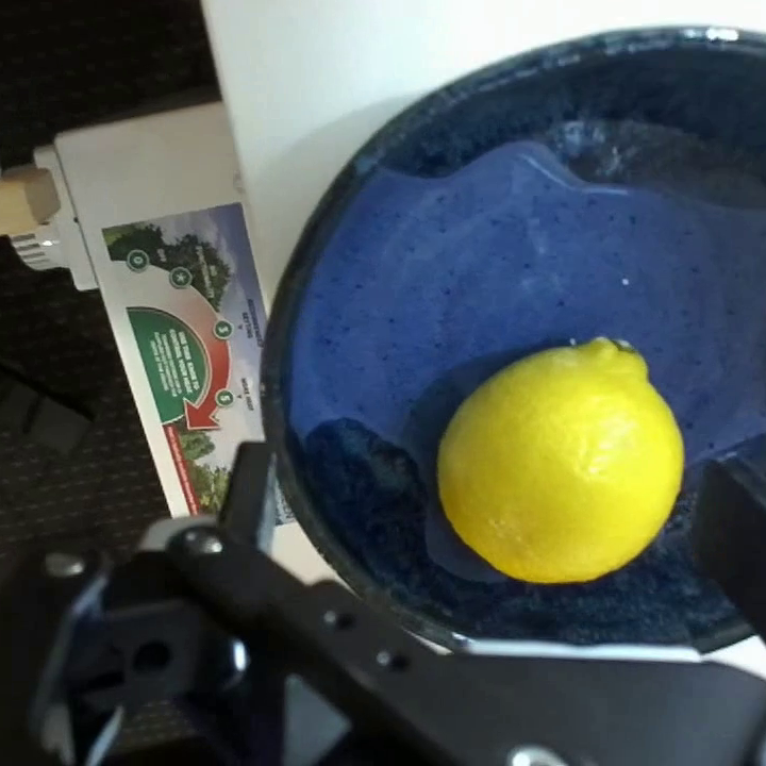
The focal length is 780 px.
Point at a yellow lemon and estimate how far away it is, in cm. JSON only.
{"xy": [564, 464], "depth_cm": 22.8}
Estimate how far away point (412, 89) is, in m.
0.232
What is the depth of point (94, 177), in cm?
40.4
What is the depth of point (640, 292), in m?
0.253
